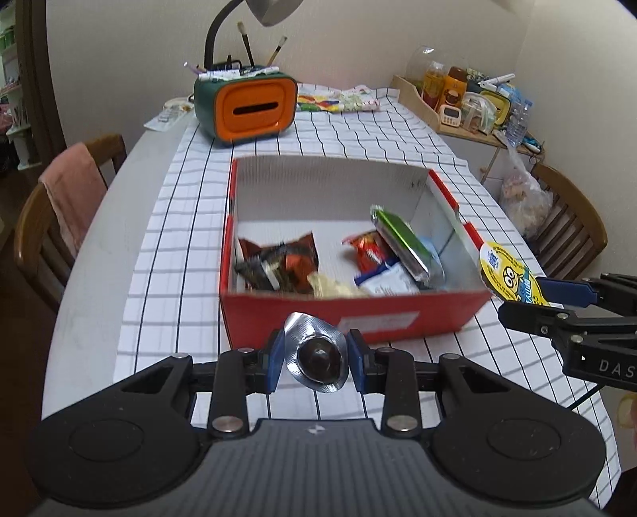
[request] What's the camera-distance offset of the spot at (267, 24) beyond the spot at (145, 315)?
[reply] 22.7 cm.
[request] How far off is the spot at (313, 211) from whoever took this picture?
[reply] 42.2 cm.
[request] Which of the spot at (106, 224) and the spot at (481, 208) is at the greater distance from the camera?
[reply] The spot at (481, 208).
